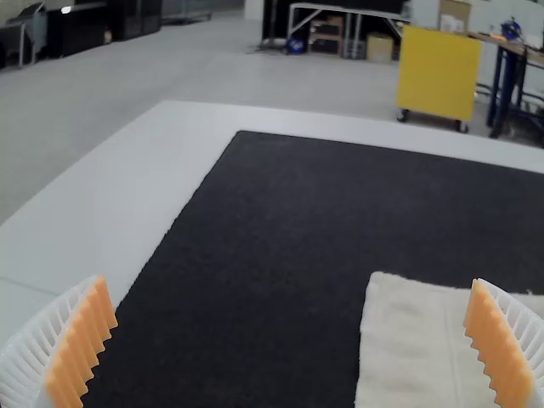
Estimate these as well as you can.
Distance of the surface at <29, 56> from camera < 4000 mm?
no
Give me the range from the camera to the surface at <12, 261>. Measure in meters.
approximately 0.444 m
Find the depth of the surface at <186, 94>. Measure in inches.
approximately 147.8 in
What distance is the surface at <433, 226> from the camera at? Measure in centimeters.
approximately 60.4 cm
